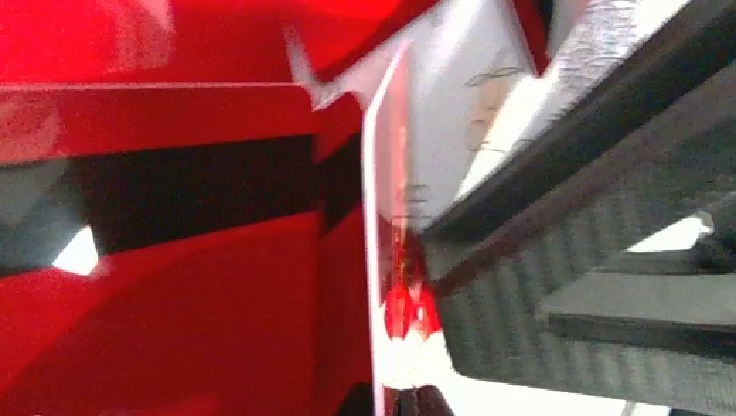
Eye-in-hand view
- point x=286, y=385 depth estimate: 4 inches
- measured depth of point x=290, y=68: 3 inches
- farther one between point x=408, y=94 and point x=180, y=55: point x=408, y=94
